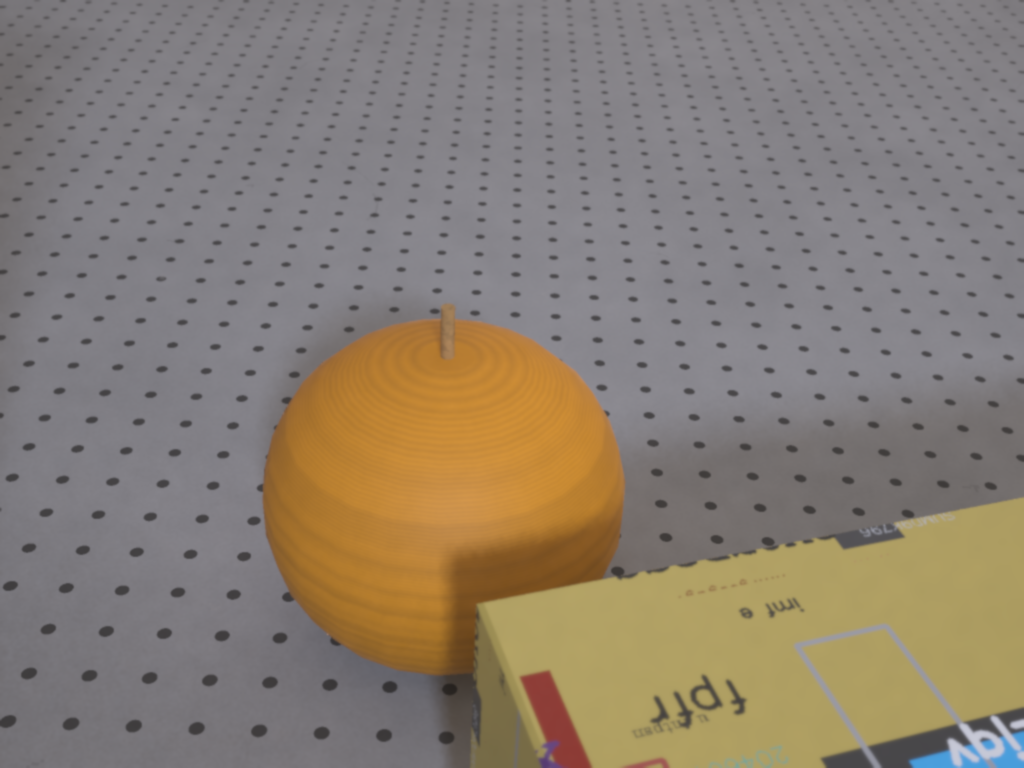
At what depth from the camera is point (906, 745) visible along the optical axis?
0.492ft

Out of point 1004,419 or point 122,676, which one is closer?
point 122,676

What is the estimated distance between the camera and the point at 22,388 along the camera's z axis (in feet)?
1.023

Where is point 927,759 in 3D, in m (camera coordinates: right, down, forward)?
(0.050, 0.046, 0.148)

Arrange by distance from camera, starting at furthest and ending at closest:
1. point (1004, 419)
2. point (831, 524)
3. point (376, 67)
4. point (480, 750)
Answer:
point (376, 67), point (1004, 419), point (831, 524), point (480, 750)

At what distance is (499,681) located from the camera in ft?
0.527

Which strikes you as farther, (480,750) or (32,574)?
(32,574)

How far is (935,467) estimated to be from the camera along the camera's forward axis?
302 mm

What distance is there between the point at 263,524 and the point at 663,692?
141 mm

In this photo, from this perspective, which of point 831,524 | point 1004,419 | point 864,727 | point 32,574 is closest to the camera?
point 864,727

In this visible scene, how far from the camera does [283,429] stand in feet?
0.731

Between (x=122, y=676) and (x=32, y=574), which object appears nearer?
(x=122, y=676)

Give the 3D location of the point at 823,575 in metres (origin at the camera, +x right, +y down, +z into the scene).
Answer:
(0.044, 0.027, 0.174)

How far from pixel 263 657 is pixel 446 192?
0.212m

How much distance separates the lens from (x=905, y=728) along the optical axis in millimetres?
152

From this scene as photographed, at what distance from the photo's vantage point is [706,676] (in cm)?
15.8

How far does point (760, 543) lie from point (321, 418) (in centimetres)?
11.3

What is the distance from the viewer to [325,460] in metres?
0.209

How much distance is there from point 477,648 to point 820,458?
15.6 cm

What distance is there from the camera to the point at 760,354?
340mm

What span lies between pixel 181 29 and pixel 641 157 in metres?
0.224

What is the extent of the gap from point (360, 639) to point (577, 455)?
50mm

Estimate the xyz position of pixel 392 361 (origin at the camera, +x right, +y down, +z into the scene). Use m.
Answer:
(-0.021, -0.004, 0.217)
